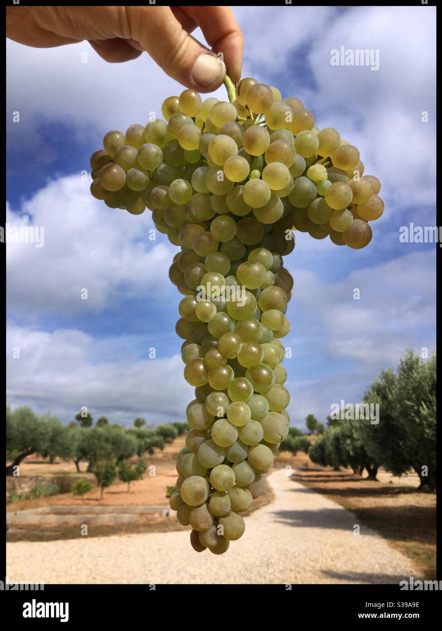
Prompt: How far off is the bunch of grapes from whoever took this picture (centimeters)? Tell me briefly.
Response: From where the picture was taken, the bunch of grapes is about 37.3 cm away.

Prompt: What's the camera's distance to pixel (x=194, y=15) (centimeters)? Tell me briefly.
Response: Pixel (x=194, y=15) sits 47.4 cm from the camera.

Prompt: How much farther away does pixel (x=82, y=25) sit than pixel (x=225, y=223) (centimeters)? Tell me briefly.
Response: The range offset of pixel (x=82, y=25) beyond pixel (x=225, y=223) is 9.6 cm.

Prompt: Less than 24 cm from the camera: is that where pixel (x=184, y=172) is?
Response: nope

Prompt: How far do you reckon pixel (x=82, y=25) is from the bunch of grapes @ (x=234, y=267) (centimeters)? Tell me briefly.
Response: distance from pixel (x=82, y=25) to the bunch of grapes @ (x=234, y=267) is roughly 22.5 cm

